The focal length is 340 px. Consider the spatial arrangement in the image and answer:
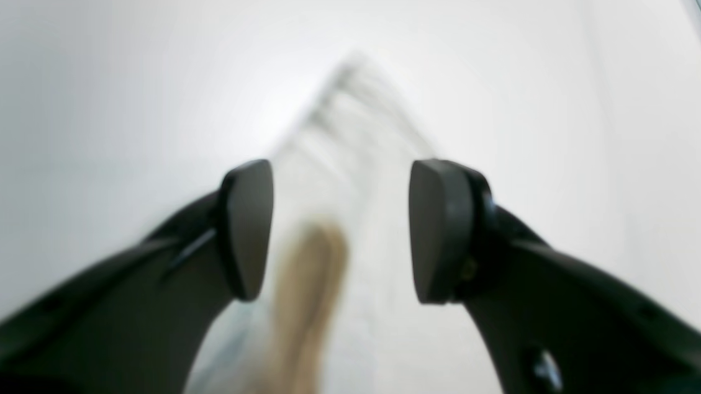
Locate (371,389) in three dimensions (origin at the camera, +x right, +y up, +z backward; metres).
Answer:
(0.010, -0.093, -0.160)

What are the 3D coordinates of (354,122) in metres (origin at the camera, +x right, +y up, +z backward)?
(0.002, 0.038, -0.173)

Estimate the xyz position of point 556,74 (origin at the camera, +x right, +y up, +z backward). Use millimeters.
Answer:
(150, 89, -247)

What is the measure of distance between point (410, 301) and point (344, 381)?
0.05 meters

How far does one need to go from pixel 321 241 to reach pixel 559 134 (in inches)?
7.62

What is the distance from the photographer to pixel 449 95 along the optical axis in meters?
0.20

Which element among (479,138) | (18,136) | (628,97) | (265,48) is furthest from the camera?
(628,97)

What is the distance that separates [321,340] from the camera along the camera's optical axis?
153 mm

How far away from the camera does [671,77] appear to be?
0.33 metres

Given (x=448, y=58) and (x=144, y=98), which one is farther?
(x=448, y=58)

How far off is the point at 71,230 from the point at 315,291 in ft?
0.32

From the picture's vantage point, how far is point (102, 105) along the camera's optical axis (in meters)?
0.13

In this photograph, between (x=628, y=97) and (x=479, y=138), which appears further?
(x=628, y=97)

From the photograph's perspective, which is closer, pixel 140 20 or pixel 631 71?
pixel 140 20

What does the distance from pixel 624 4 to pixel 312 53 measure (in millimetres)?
312

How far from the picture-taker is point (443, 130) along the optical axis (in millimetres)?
197

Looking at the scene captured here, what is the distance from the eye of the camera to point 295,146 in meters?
0.16

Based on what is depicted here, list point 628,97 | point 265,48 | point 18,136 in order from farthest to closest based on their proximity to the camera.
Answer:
1. point 628,97
2. point 265,48
3. point 18,136

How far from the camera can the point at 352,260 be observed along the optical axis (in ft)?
0.54

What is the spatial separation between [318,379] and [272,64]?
0.481 feet

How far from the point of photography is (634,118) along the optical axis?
0.944 feet

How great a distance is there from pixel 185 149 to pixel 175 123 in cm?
1.2

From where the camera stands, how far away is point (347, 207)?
166 millimetres
